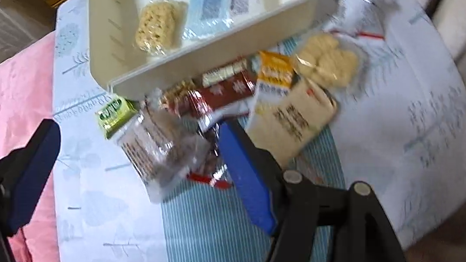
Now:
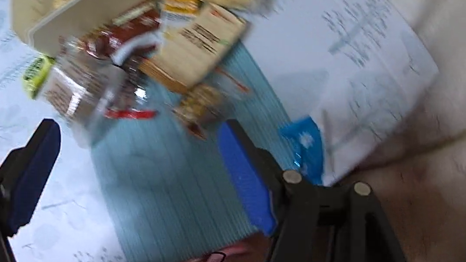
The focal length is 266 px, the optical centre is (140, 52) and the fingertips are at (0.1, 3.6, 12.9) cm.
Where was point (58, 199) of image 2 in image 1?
[121, 240]
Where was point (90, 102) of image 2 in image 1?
[170, 169]
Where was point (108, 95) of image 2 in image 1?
[189, 164]
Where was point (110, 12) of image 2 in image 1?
[200, 67]
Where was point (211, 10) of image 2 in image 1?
[306, 87]
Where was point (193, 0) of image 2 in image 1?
[289, 70]
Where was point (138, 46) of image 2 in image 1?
[226, 115]
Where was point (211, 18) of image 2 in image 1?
[305, 98]
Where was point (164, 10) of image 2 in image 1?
[259, 78]
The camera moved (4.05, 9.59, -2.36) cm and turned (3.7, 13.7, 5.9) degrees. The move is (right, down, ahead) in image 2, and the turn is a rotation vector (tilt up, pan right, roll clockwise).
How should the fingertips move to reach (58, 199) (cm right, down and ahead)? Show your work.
Match in image 1: (121, 240)
Lens distortion: too large to triangulate
Depth ≈ 30.3 cm
Right of the camera ≈ -10.9 cm
Down from the camera ≈ 19.5 cm
From the fingertips = (right, down, depth) - fingertips = (-10.9, 19.5, 30.3) - (0.1, 3.6, 12.9) = (-11.0, 15.9, 17.4) cm
Between the fingers? no
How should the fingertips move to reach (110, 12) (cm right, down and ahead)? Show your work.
Match in image 1: (200, 67)
Lens distortion: small
Corrected for the turn = (200, 67) rotated by (-3.7, -13.7, -5.9) degrees = (138, 81)
Shift in y = 81 - 12 = 69 px
Pixels from centre = 81 - 52 = 29 px
Depth = (focal length × move down - pixels from centre × move ahead) / shift = (266 × 9.59 - 29 × (-2.36)) / 69 = (2550.94 - (-68.44)) / 69 = 2619.38 / 69 = 38.0 cm
Right of the camera = (x - centre x) × depth / focal length = (110 - 140) × 38.0 / 266 = -4.3 cm
Down from the camera = (y - centre y) × depth / focal length = (12 - 52) × 38.0 / 266 = -5.7 cm
From the fingertips = (right, down, depth) - fingertips = (-4.3, -5.7, 38.0) - (0.1, 3.6, 12.9) = (-4.4, -9.3, 25.1) cm
Between the fingers? no
